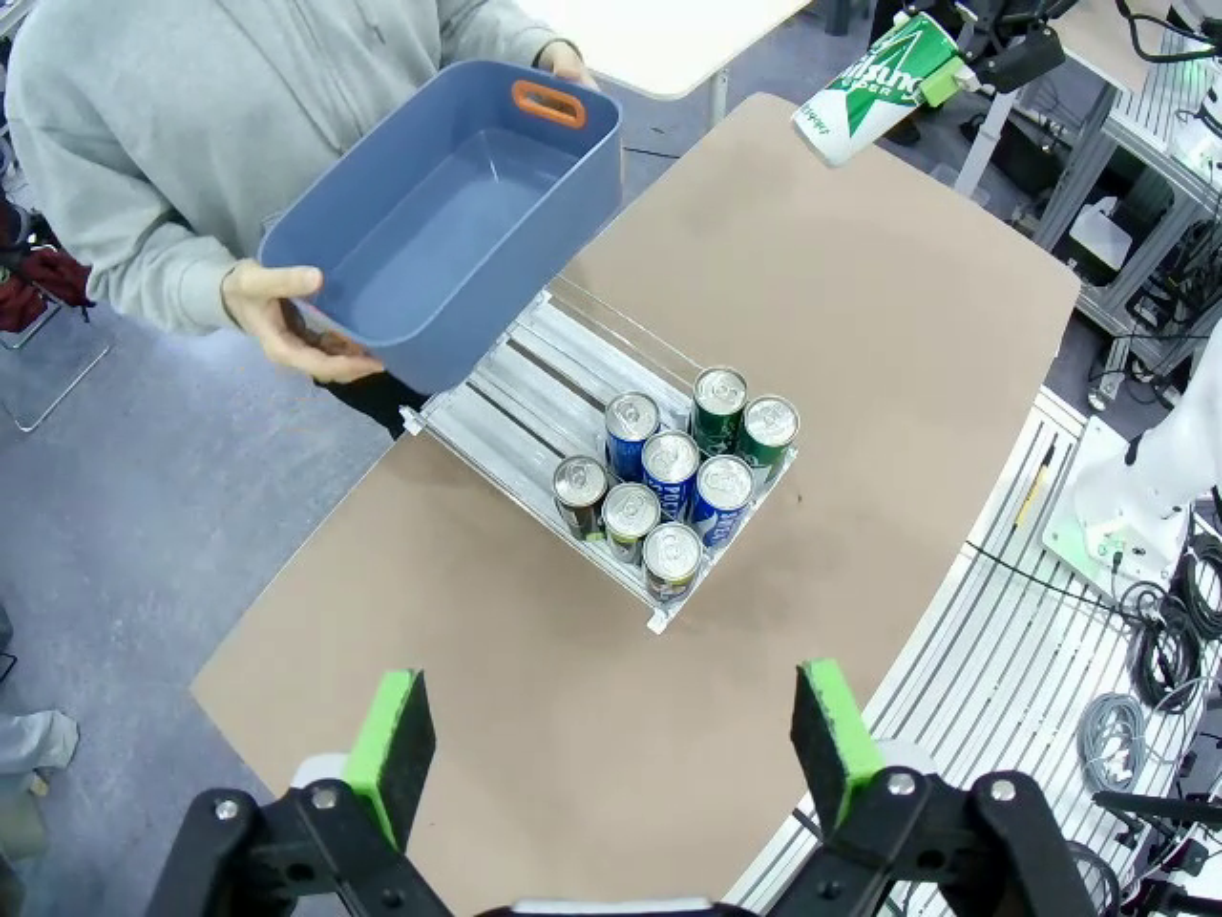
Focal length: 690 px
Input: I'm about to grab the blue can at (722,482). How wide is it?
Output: The real width of the blue can at (722,482) is roughly 4.6 cm.
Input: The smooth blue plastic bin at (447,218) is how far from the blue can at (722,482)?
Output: The real-world distance between the blue can at (722,482) and the smooth blue plastic bin at (447,218) is approximately 36.2 cm.
